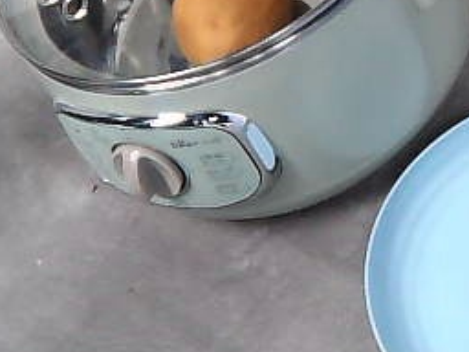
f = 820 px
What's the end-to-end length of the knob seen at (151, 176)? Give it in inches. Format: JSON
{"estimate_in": 1.5}
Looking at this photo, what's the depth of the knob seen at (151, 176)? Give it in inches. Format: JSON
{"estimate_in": 16.2}
